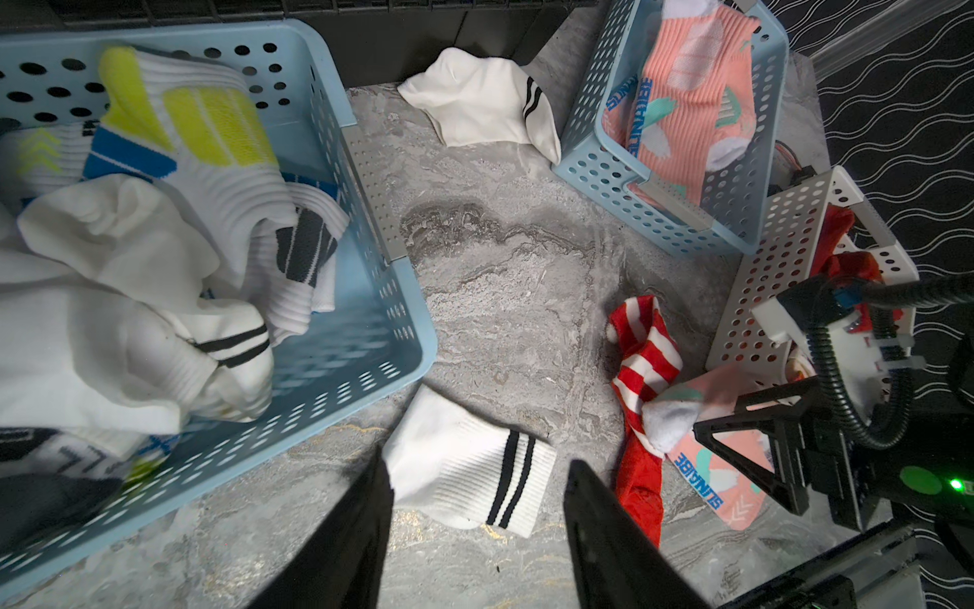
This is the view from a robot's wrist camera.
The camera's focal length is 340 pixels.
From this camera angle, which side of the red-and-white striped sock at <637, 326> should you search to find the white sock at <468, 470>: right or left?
left
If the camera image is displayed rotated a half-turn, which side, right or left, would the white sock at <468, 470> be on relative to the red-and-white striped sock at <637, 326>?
right
